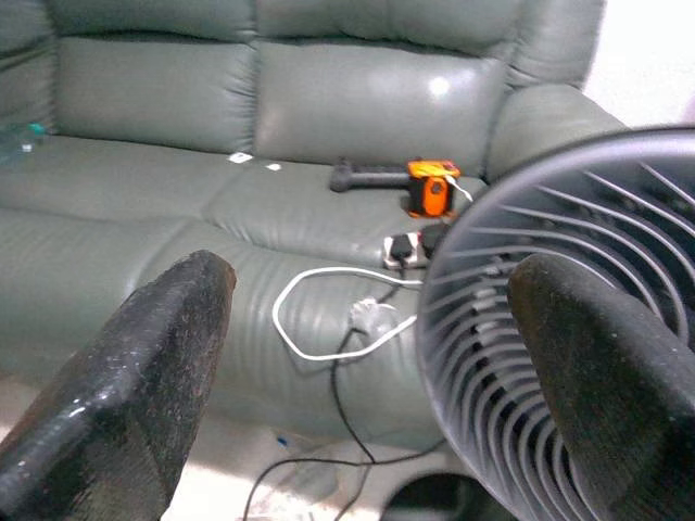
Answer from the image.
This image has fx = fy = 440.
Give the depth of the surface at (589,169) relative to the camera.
~19.8 centimetres
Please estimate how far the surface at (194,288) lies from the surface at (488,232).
~18.8 centimetres
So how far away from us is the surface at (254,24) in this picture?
~93.9 centimetres
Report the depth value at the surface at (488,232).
~23.7 centimetres
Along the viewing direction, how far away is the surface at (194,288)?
~8.1 centimetres
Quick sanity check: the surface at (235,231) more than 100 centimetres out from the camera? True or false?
False
